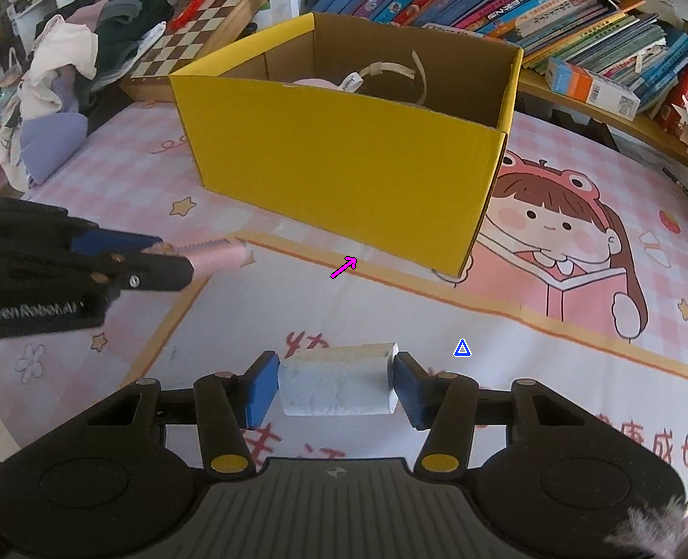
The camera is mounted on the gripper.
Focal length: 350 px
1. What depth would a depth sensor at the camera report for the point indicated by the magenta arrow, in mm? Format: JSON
{"result_mm": 259}
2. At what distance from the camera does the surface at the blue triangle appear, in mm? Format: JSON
{"result_mm": 216}
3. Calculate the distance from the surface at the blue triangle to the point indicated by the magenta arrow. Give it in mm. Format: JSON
{"result_mm": 99}
